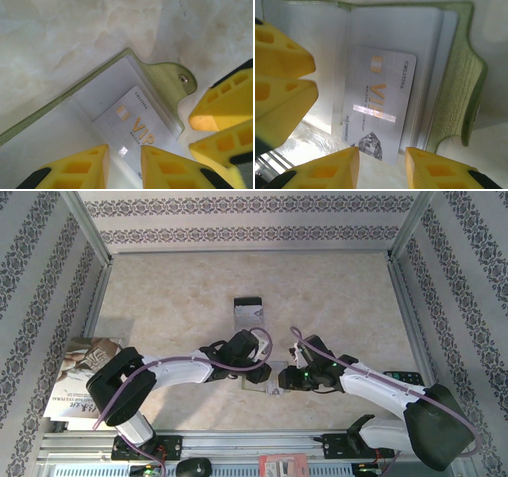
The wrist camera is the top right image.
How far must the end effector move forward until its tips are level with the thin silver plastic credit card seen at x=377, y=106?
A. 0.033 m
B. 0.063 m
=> A. 0.033 m
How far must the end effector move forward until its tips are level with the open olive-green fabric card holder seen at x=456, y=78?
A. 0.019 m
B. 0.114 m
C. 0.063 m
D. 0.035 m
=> A. 0.019 m
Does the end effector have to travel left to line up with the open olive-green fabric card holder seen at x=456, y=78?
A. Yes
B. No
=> B. No
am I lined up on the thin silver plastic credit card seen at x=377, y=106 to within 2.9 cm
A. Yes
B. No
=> A. Yes
